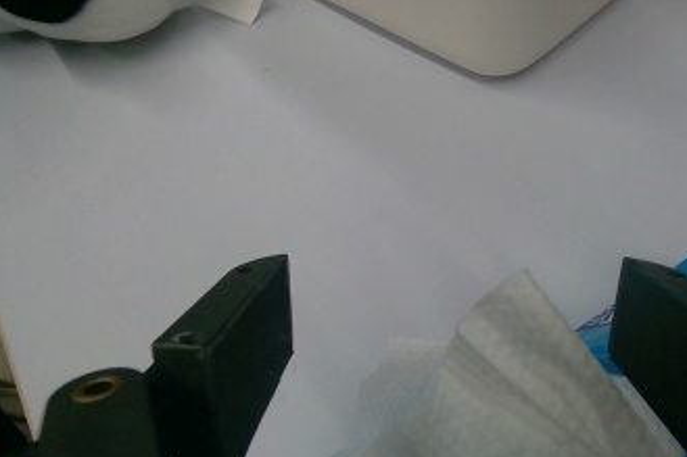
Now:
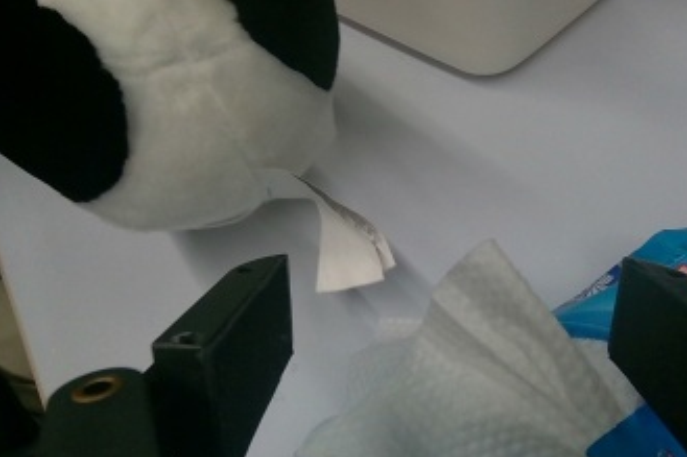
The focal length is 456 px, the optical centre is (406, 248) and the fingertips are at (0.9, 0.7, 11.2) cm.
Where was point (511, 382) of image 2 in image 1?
[545, 427]
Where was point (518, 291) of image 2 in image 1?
[556, 329]
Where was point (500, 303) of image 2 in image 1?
[534, 340]
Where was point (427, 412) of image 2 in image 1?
[451, 456]
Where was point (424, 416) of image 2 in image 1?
out of view
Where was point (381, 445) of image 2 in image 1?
out of view
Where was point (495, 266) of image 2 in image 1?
[530, 300]
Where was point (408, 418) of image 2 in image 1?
out of view
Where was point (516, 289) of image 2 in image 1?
[554, 326]
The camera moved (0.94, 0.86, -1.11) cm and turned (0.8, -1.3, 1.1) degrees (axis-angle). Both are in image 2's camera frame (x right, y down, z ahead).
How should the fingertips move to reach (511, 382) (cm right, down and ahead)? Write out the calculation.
Same point in image 1: (545, 427)
Lens distortion: small
Corrected for the turn = (545, 427) rotated by (-0.8, 1.3, -1.1) degrees = (561, 433)
Parallax in y = 433 - 382 = 51 px
Pixels from centre = 433 - 248 = 185 px
Depth = (focal length * move down - pixels from centre * move ahead) / parallax = (456 * 0.86 - 185 * (-1.11)) / 51 = (392.16 - (-205.35)) / 51 = 597.51 / 51 = 11.7 cm
Right of the camera = (x - centre x) * depth / focal length = (511 - 406) * 11.7 / 456 = 2.7 cm
Down from the camera = (y - centre y) * depth / focal length = (382 - 248) * 11.7 / 456 = 3.4 cm
Offset = (right, down, depth) - fingertips = (2.7, 3.4, 11.7) - (0.9, 0.7, 11.2) = (1.8, 2.7, 0.5) cm
Would the fingertips close on that exact spot? no
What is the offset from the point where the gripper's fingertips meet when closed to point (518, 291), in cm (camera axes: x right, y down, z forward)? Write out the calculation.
Same point in image 1: (556, 329)
Lens distortion: small
Corrected for the turn = (556, 329) rotated by (-0.8, 1.3, -1.1) degrees = (570, 333)
Parallax in x = 570 - 518 = 52 px
Pixels from centre = 570 - 406 = 164 px
Depth = (focal length * move right - pixels from centre * move ahead) / parallax = (456 * 0.94 - 164 * (-1.11)) / 52 = (428.64 - (-182.04)) / 52 = 610.68 / 52 = 11.7 cm
Right of the camera = (x - centre x) * depth / focal length = (518 - 406) * 11.7 / 456 = 2.9 cm
Down from the camera = (y - centre y) * depth / focal length = (291 - 248) * 11.7 / 456 = 1.1 cm
Offset = (right, down, depth) - fingertips = (2.9, 1.1, 11.7) - (0.9, 0.7, 11.2) = (2.0, 0.4, 0.5) cm
Would the fingertips close on that exact spot? maybe
